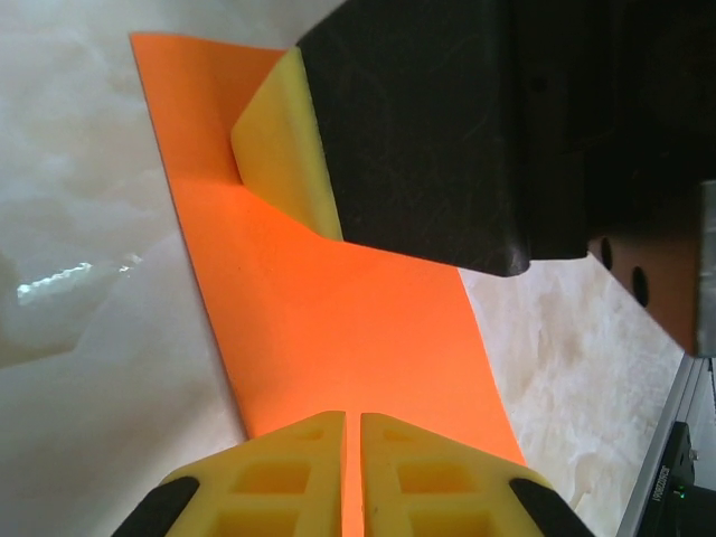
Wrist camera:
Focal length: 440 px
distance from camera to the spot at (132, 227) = 93 mm
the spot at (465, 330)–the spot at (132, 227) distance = 132 mm
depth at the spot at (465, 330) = 180 mm
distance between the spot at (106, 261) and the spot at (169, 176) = 23 mm
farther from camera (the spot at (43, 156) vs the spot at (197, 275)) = The spot at (197, 275)
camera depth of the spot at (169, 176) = 99 mm
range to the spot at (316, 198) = 80 mm
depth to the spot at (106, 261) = 89 mm
